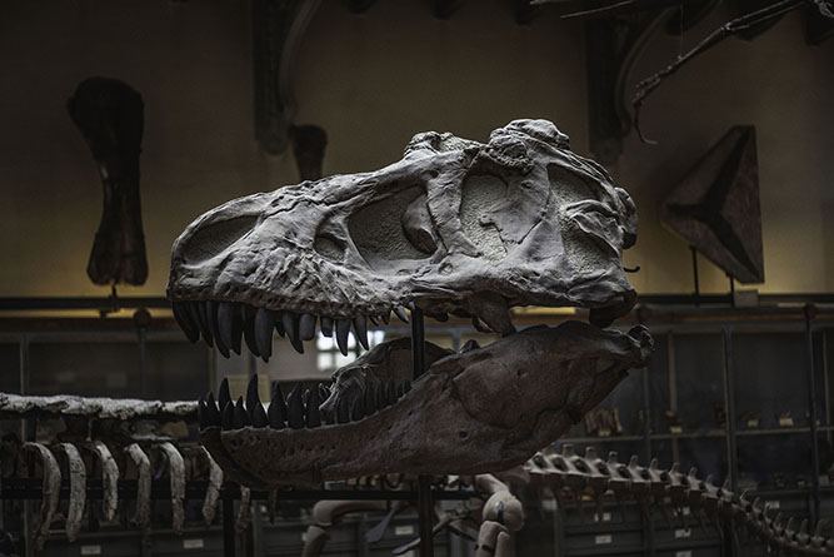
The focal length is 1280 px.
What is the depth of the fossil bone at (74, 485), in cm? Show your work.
Edge pixels: (69, 442), (75, 539)
Real size ≈ 37.5 cm
Size in pixels = sqrt((75 - 69)^2 + (539 - 442)^2) = 97 px
Depth = focal length * real size / size in pixels = 1280 * 37.5 / 97 = 494.8 cm
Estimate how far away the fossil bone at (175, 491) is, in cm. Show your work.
Edge pixels: (164, 441), (181, 530)
Real size ≈ 36.2 cm
Size in pixels = sqrt((181 - 164)^2 + (530 - 441)^2) = 91 px
Depth = focal length * real size / size in pixels = 1280 * 36.2 / 91 = 509.2 cm
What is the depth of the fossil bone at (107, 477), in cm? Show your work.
Edge pixels: (98, 440), (113, 522)
Real size ≈ 32.1 cm
Size in pixels = sqrt((113 - 98)^2 + (522 - 440)^2) = 83 px
Depth = focal length * real size / size in pixels = 1280 * 32.1 / 83 = 495.0 cm
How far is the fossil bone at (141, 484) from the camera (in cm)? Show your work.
Edge pixels: (135, 442), (146, 525)
Real size ≈ 33.0 cm
Size in pixels = sqrt((146 - 135)^2 + (525 - 442)^2) = 84 px
Depth = focal length * real size / size in pixels = 1280 * 33.0 / 84 = 502.9 cm
